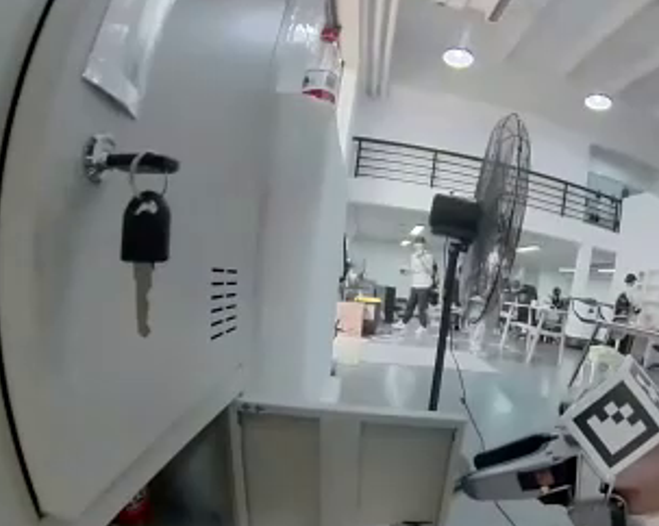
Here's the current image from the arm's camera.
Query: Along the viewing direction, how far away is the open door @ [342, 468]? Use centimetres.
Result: About 30.8 centimeters.
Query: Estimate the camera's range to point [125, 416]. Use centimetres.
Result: About 14.7 centimeters.
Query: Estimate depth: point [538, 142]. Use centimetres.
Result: About 522.6 centimeters.
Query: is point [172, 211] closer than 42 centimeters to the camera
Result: Yep.
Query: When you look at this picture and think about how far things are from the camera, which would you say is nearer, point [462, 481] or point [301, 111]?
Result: Point [462, 481].
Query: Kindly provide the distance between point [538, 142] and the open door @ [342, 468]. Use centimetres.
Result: About 656.2 centimeters.
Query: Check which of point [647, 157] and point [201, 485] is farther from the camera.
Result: Point [647, 157].
